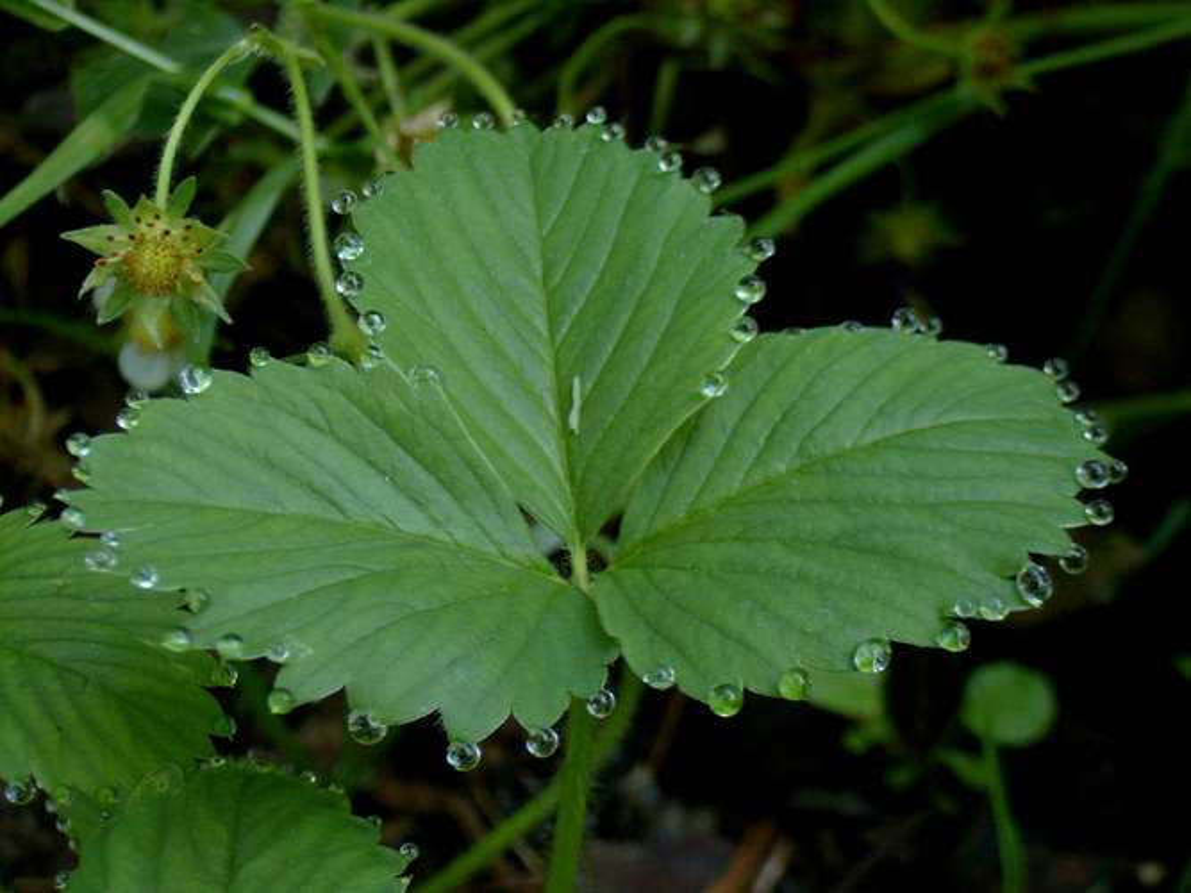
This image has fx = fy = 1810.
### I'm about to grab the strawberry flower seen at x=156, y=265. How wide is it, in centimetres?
Somewhere near 1.2 centimetres.

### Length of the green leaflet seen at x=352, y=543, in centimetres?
About 3.2 centimetres, I think.

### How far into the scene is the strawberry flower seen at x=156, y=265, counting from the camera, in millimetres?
Its depth is about 119 millimetres.

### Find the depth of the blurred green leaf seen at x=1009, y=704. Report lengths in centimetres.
That's 15.9 centimetres.

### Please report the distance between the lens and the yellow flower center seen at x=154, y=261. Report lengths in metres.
0.119 metres or so.

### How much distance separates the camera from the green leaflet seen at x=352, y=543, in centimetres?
Maybe 10.8 centimetres.

